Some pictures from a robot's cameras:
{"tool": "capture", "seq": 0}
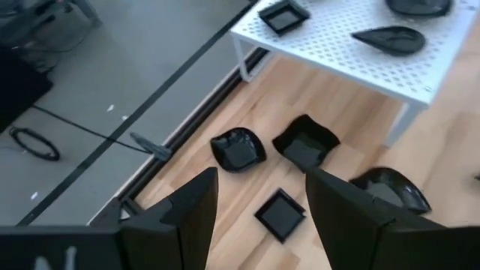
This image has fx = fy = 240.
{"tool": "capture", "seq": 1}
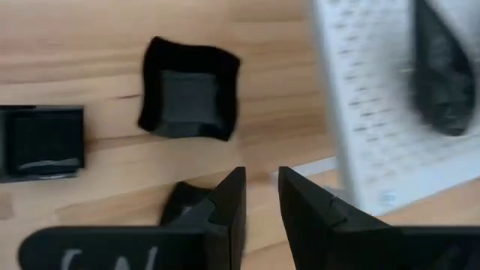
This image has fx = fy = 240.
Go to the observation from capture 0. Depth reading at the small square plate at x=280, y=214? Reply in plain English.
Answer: That's 37.7 cm.
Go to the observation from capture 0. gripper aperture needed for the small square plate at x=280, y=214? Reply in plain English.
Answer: Best guess: 5.8 cm.
